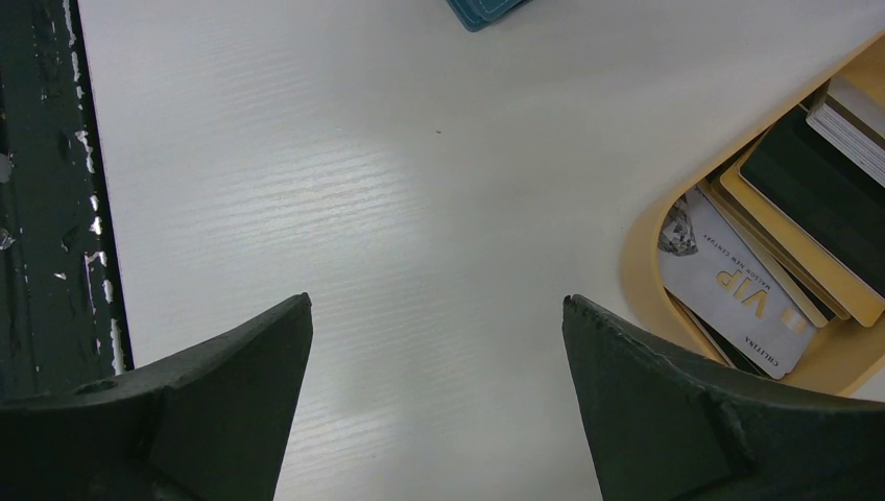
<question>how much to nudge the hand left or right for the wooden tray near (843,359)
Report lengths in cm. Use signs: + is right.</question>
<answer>+17.3</answer>
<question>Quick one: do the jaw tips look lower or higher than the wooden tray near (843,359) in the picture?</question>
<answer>higher</answer>
